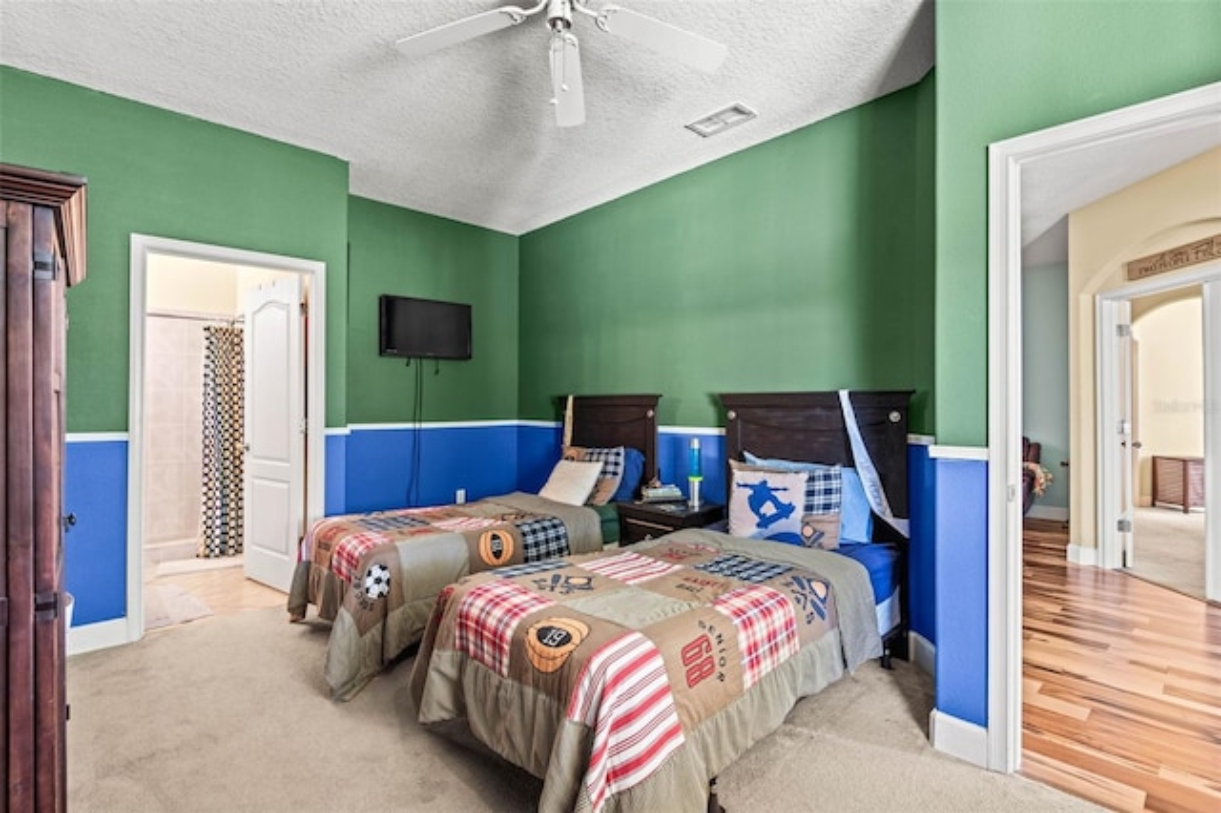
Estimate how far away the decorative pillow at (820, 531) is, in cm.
292.4
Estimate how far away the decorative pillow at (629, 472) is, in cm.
421.1
